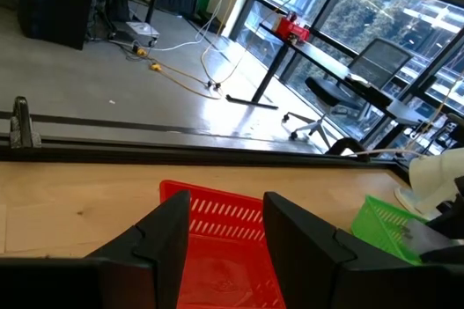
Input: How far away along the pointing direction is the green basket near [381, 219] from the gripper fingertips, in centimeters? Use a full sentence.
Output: Along where the gripper points, the separation between its tips and the green basket near [381, 219] is 23.7 centimeters.
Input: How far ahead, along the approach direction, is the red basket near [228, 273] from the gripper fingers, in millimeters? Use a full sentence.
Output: Moving straight along its axis, the tool tip reaches the level of the red basket near [228, 273] after 124 millimeters.
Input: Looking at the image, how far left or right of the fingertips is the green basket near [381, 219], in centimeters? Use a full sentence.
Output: The lateral offset of the green basket near [381, 219] from the gripper fingertips is 23.9 centimeters to the right.
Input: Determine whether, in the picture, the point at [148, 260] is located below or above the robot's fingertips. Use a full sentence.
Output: In the picture, the point at [148, 260] is below the robot's fingertips.
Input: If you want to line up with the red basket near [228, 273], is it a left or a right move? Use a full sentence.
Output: To grasp the red basket near [228, 273], the jaws have to slide right.
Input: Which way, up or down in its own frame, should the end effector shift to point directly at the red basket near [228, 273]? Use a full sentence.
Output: In the gripper frame, pointing straight at the red basket near [228, 273] requires the gripper to move down.
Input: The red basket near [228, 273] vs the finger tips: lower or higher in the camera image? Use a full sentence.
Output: The red basket near [228, 273] is lower in the camera image.
